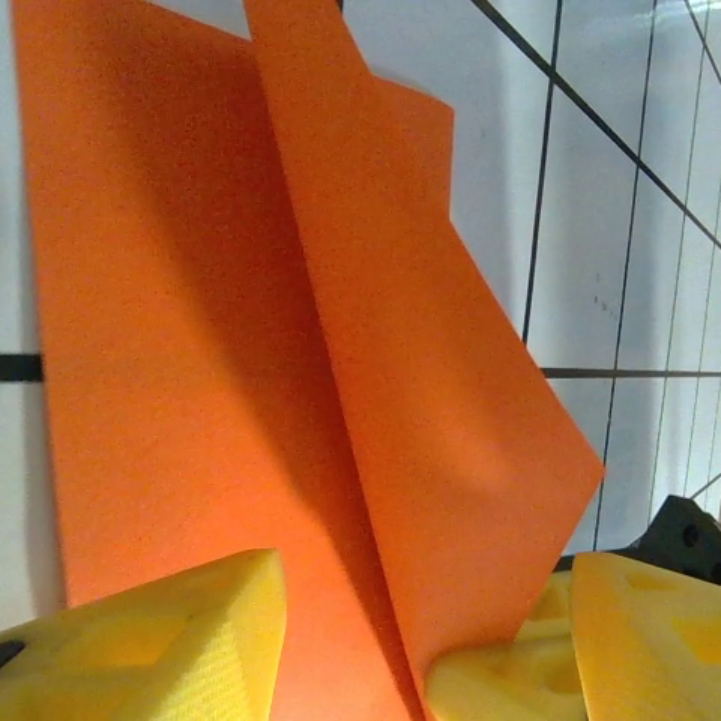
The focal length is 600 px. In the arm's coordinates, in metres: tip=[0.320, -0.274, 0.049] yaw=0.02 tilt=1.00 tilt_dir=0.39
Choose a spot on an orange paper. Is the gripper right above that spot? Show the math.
Orange paper: at (287, 364)
Spot straight below the gripper: (259, 521)
Offset right in the picture ≈ 0.009 m
Offset up in the picture ≈ 0.030 m
Picture right, in the arm's axes = (cos(yaw), sin(yaw)) = (cos(0.02), sin(0.02)) = (1.000, 0.020)
Picture up, in the arm's axes = (-sin(yaw), cos(yaw)) = (-0.020, 1.000)
Move = offset right × picture right + offset up × picture up = 0.009 × (1.000, 0.020) + 0.030 × (-0.020, 1.000) = (0.008, 0.030) m
Target = tip + move = (0.320, -0.274) + (0.008, 0.030) = (0.328, -0.244) m
Distance to move = √(0.008² + 0.030²) = 0.031 m
Lined up (within 0.02 m)? 0.031 ≥ 0.02, so no
